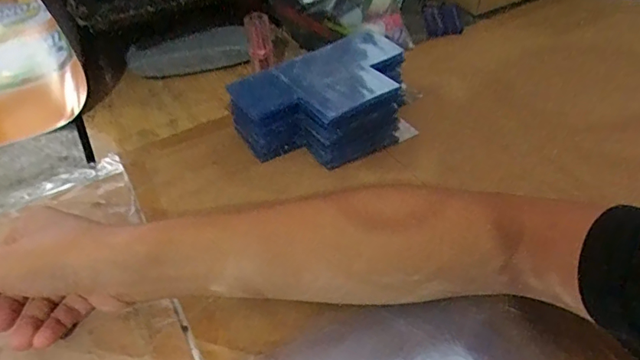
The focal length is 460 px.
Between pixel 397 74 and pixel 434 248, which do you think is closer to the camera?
pixel 434 248

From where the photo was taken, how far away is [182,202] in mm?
413

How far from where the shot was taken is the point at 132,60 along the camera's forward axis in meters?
0.57

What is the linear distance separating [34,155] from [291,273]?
0.36m

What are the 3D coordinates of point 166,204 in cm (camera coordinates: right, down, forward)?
(-13.8, 2.2, 41.1)

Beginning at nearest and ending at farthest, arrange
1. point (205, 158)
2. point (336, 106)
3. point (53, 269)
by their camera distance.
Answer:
point (53, 269) < point (336, 106) < point (205, 158)

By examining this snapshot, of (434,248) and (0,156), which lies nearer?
(434,248)

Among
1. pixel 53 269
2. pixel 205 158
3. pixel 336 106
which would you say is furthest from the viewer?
pixel 205 158

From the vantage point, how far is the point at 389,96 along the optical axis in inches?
16.83

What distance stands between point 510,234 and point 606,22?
45.8 cm

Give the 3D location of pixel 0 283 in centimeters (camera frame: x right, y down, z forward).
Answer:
(-19.3, 6.3, 27.8)

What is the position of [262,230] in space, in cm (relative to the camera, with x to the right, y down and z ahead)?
(-3.6, 3.2, 28.6)

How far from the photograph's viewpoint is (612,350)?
0.29 meters

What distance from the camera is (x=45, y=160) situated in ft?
1.57

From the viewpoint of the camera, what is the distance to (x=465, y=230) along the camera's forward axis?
11.18 inches

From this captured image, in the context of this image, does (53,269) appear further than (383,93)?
No

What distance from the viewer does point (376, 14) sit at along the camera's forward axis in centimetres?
58.8

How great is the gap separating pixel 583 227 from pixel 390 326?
0.443 ft

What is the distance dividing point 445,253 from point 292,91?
0.23 metres

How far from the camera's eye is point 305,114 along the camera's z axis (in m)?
0.42

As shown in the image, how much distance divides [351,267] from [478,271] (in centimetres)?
8.0

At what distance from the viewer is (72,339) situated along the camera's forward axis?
0.32m

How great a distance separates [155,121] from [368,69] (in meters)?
0.24
